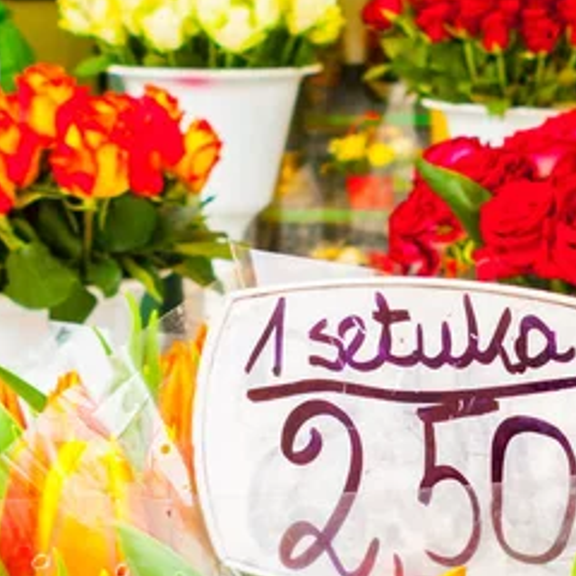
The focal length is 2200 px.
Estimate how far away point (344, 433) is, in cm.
114.3
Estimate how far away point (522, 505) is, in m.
1.14
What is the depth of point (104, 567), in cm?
112.1
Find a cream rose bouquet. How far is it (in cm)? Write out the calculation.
Pixel: (198, 15)
Opposite edges: (61, 10), (342, 20)
Span in the image = √((342 − 61)² + (20 − 10)²) = 281 px
Real span ≈ 32.5 cm
Distance from the camera = focal length × real span ÷ span in the image = 2200 × 32.5 ÷ 281 = 254.4 cm
